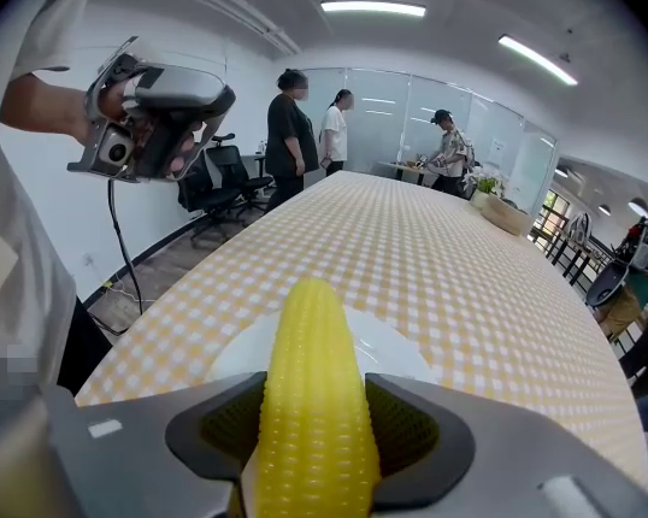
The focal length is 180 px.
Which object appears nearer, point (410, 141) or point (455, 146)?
point (455, 146)

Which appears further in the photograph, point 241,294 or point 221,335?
point 241,294

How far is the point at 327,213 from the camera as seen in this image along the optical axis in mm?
358

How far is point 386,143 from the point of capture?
2.90m

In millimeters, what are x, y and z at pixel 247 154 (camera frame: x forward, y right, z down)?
(2460, -1122, -1591)

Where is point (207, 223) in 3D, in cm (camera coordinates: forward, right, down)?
(203.9, -144.1, -47.5)

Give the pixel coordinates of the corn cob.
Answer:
[310, 321]

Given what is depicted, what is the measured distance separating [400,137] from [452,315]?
3.58 metres

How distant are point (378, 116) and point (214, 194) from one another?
2874mm

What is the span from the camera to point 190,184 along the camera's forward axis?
1573mm

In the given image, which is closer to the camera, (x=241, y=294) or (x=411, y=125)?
(x=241, y=294)

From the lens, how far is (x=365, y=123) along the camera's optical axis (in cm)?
281.2

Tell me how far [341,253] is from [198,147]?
20.3 cm

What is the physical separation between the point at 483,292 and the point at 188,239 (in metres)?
2.42

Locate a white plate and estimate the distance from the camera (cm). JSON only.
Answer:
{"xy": [402, 346], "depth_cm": 12.6}

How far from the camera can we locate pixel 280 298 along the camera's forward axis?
0.17m

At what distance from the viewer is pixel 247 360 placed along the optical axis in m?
0.10

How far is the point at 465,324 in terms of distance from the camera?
15.6 cm

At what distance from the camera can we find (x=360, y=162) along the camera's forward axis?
10.447 ft
